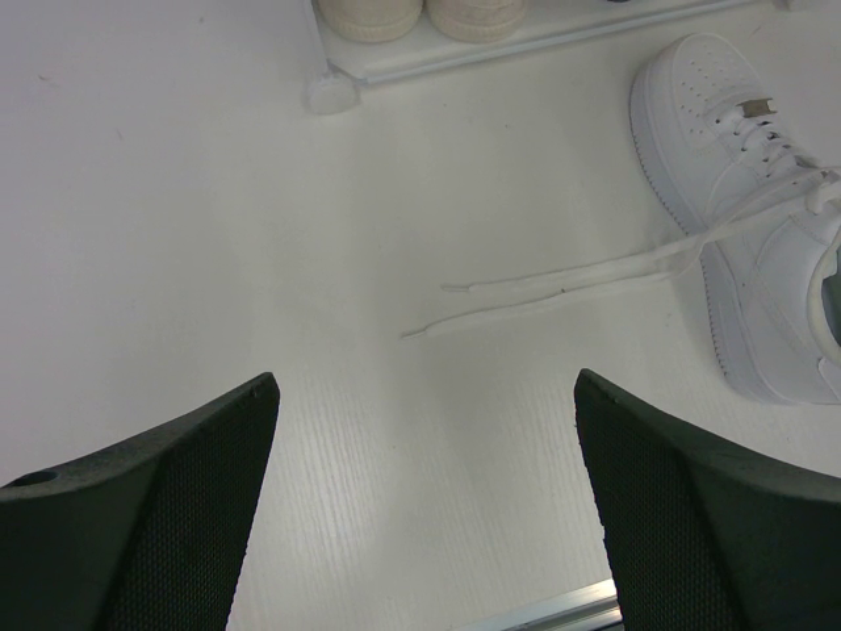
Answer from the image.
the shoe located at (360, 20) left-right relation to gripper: left
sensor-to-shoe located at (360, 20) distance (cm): 37.3
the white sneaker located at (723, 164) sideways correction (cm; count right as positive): 19.8
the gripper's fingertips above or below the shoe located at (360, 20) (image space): below
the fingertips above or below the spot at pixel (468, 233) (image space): below
